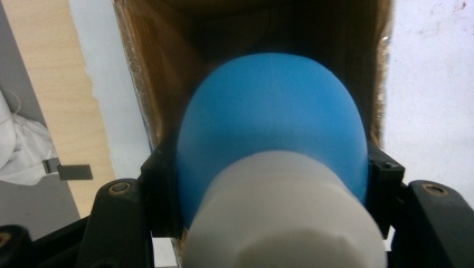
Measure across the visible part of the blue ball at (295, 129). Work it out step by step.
Physical span ≈ 6.2 cm
Opposite edges: (177, 147), (360, 120)
Span in pixels = √((360 − 177)² + (147 − 120)²) = 185 px
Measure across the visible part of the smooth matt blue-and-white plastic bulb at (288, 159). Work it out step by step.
Physical span ≈ 6.4 cm
Opposite edges: (177, 161), (367, 159)
Span in pixels = √((367 − 177)² + (161 − 159)²) = 190 px
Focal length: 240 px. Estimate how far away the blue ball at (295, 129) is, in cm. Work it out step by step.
Distance from the camera = focal length × physical span ÷ span in pixels = 240 × 6.2 ÷ 185 = 8.0 cm
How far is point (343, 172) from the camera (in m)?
0.075
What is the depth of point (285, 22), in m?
0.235
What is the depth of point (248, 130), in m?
0.072
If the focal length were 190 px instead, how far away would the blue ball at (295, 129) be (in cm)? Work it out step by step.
Distance from the camera = focal length × physical span ÷ span in pixels = 190 × 6.2 ÷ 185 = 6.4 cm
